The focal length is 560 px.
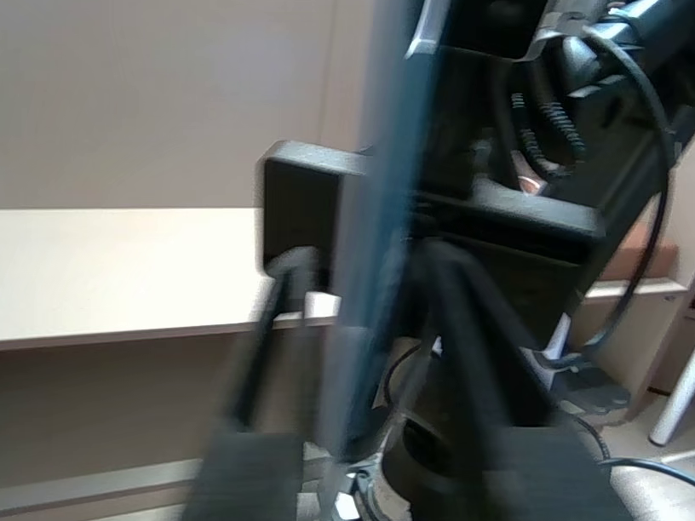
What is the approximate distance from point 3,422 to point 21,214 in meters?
0.414

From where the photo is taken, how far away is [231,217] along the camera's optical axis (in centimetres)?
132.2

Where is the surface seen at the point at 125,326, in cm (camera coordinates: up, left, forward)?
(-10.5, 35.6, 88.0)

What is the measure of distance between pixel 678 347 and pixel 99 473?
53.97 inches

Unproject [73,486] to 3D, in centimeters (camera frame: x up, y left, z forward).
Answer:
(-41.2, 49.9, 97.7)

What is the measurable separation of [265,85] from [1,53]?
493 millimetres

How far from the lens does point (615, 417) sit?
1396mm

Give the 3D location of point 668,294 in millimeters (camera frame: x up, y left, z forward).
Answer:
(-77, -713, 1271)

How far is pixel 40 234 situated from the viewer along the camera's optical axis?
41.33 inches

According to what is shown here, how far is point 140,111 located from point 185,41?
6.41 inches

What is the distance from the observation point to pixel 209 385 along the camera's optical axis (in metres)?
1.311

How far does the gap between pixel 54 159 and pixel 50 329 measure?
41.3cm

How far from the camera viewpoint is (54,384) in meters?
1.177

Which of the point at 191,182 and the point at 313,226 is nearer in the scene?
the point at 313,226

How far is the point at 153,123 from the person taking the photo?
1136mm

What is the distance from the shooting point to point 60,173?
3.607 feet

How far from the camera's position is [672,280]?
1266 millimetres

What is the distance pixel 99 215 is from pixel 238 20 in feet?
1.623

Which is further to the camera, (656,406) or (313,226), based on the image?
(656,406)

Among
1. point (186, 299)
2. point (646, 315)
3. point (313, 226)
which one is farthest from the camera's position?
point (646, 315)

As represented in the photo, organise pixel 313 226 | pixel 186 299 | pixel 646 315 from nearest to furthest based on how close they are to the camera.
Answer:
pixel 313 226 < pixel 186 299 < pixel 646 315

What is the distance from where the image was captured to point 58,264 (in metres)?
0.980
